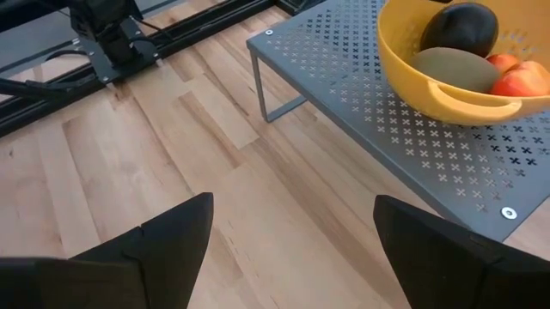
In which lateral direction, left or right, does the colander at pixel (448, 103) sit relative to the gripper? Right
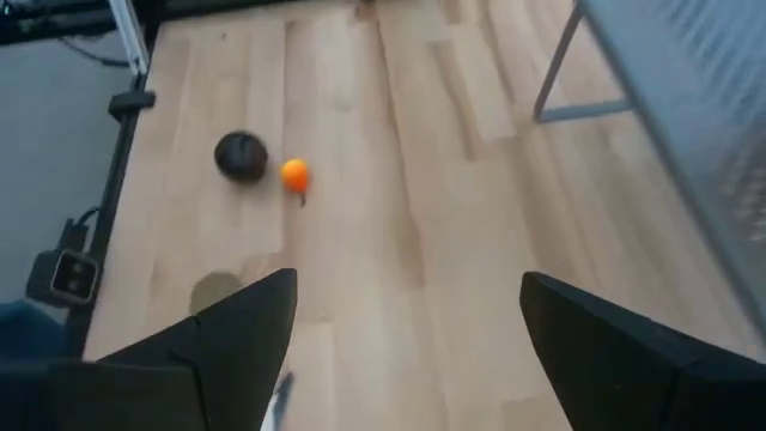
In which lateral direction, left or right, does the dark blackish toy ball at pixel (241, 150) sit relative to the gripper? Left
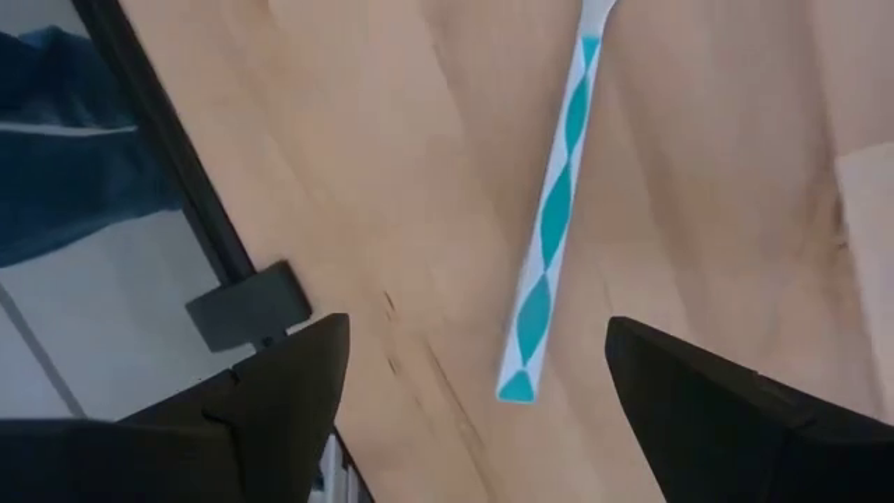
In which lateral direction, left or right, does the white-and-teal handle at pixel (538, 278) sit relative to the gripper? Right
